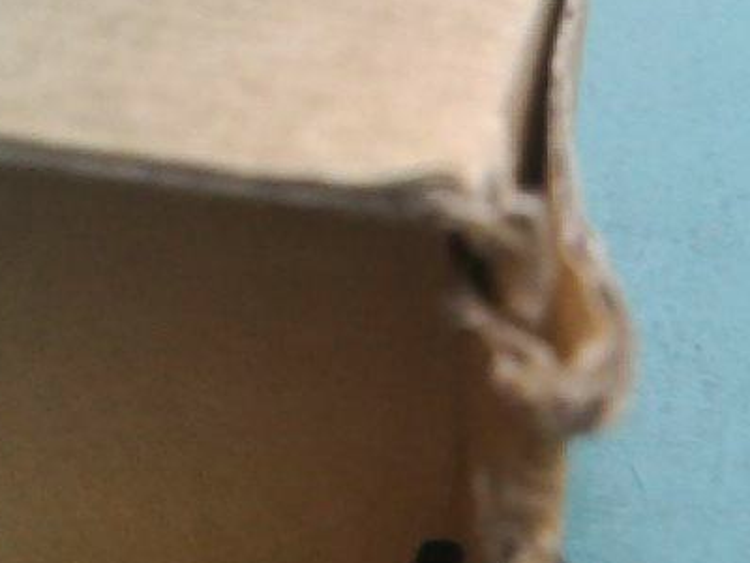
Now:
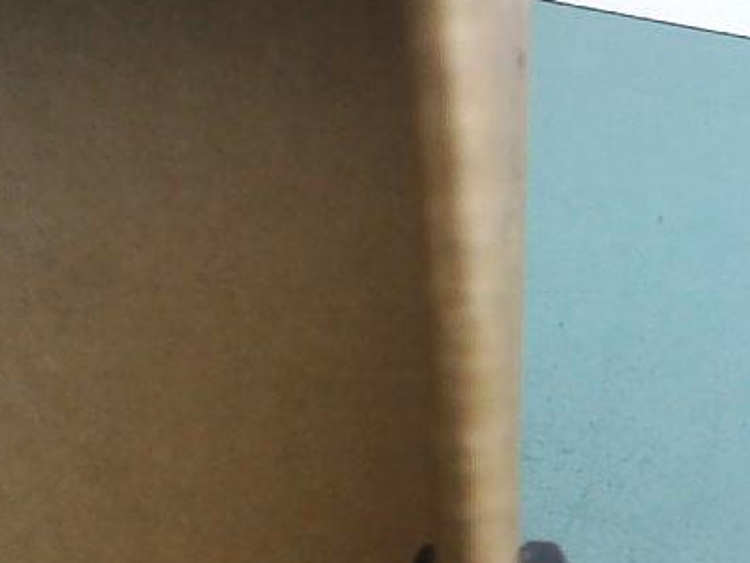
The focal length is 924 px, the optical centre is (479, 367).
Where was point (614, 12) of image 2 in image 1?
out of view
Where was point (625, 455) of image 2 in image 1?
out of view
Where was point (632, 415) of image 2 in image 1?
out of view
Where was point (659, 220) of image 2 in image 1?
out of view
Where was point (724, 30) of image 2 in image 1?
out of view
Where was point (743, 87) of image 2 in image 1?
out of view
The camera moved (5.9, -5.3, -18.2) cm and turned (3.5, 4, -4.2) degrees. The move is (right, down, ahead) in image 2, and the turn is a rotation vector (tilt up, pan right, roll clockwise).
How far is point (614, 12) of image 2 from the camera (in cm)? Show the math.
Same point in image 1: out of view, so can't triangulate
Depth ≈ 56.9 cm
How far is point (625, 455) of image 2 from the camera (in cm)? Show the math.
Same point in image 1: out of view, so can't triangulate
Depth ≈ 46.5 cm
